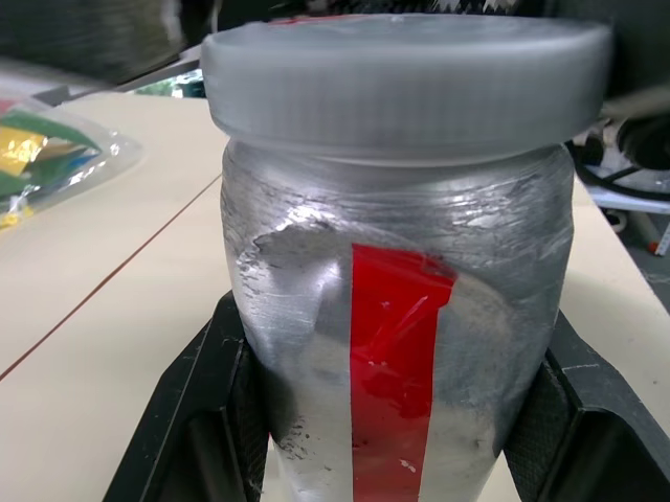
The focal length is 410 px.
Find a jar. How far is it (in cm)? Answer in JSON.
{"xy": [398, 334], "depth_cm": 5.5}
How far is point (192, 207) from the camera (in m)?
0.344
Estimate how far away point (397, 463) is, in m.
0.066
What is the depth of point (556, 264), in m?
0.058
